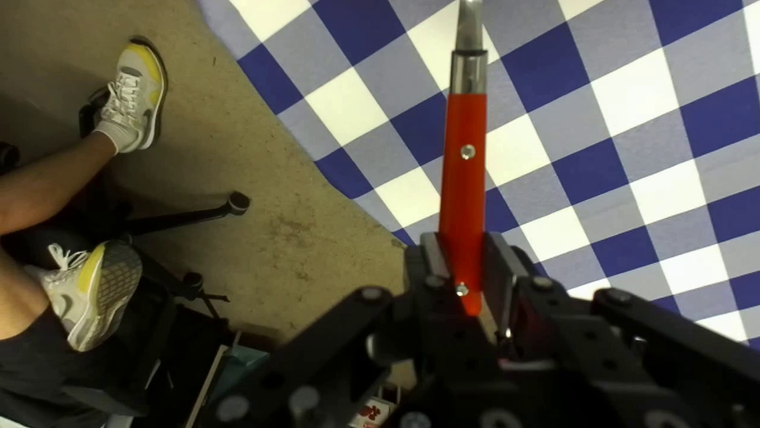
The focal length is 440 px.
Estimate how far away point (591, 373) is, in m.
0.086
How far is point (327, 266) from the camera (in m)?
1.417
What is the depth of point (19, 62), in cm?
111.3
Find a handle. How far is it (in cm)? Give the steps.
Position in the image: (465, 166)
Edge pixels: (460, 283), (464, 94)
Size in pixels = √((464 - 460)² + (283 - 94)²) = 189 px
Real size ≈ 6.8 cm
Distance from the camera = focal length × real size / size in pixels = 440 × 6.8 / 189 = 15.8 cm
